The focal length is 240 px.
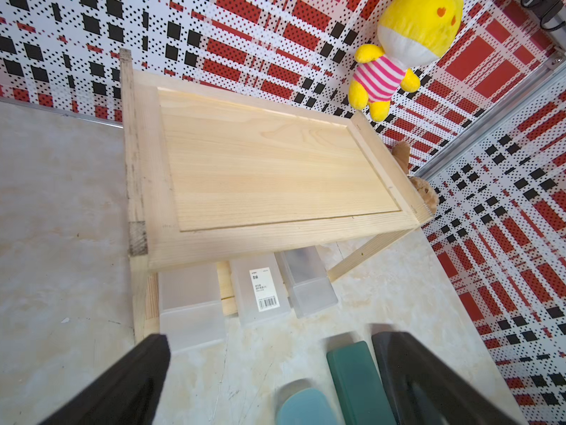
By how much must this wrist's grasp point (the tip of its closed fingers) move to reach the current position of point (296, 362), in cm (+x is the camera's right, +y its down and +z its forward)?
(2.2, 16.1, 26.5)

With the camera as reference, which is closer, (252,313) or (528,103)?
(252,313)

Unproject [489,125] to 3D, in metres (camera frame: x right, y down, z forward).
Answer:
(0.558, -0.220, 0.657)

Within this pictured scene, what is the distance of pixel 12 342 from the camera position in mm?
238

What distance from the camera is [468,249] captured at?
70.0cm

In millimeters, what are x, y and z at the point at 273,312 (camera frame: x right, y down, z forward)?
(-13, 129, 331)

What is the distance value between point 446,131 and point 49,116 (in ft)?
3.006

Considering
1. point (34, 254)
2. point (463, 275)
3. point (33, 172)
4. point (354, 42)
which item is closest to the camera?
point (34, 254)

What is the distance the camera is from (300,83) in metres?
0.497

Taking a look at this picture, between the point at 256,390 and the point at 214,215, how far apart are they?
0.862 feet

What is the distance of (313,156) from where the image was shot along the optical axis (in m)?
0.274

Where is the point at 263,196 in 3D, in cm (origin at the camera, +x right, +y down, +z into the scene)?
(-1.7, -1.3, 20.5)

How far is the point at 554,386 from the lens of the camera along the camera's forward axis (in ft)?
1.760

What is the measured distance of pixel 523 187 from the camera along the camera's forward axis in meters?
0.606

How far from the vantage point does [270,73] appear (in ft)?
1.529

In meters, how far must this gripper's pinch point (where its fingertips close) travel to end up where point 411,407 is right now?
0.049

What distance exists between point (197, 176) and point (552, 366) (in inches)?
32.37

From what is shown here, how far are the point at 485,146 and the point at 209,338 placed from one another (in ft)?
2.711

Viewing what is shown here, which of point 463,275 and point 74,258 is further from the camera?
point 463,275

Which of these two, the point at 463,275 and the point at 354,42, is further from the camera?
the point at 463,275

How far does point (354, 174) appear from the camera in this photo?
29.3cm

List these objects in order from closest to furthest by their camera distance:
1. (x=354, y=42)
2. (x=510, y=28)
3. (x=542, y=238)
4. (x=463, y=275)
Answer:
(x=354, y=42), (x=510, y=28), (x=542, y=238), (x=463, y=275)

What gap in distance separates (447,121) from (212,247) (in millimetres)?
754

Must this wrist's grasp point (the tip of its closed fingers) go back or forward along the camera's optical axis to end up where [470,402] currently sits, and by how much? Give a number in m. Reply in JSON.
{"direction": "back", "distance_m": 0.034}

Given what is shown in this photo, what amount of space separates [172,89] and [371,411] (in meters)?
0.455

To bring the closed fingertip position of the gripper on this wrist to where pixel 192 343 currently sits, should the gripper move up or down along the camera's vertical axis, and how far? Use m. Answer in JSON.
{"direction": "down", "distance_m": 0.088}

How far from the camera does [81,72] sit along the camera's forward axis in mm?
393
